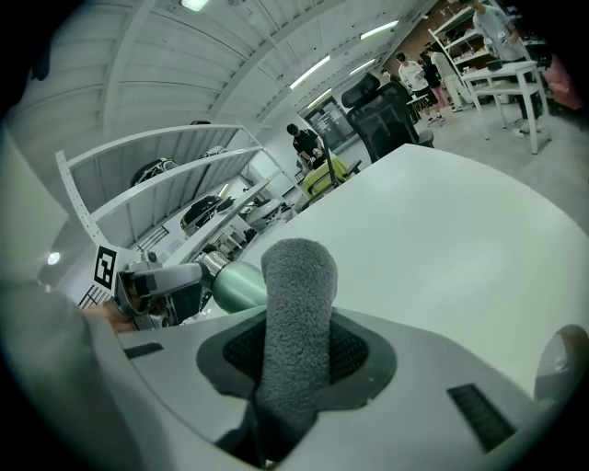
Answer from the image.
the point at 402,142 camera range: 30.6in.
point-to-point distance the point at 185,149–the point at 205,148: 13.8in.
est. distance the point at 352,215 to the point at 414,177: 5.7in.
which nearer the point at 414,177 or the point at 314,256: The point at 314,256.
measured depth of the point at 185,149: 42.4in.
